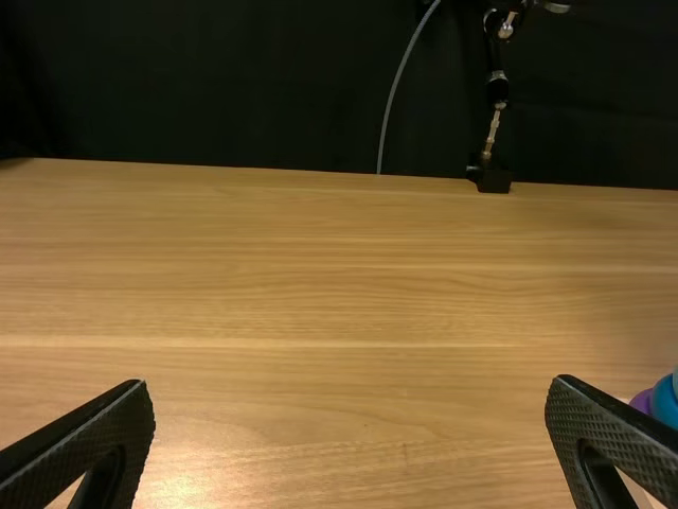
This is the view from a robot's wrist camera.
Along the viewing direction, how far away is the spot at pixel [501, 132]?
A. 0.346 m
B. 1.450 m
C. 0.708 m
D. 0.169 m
C.
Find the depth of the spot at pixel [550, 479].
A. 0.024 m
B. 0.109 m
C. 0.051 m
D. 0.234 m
D.
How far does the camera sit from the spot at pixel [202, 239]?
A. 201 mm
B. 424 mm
B.
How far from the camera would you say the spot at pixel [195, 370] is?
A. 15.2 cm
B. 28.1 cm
B.
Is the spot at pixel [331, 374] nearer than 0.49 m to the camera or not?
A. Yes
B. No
A.
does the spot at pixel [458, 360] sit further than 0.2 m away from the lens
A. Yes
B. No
A.
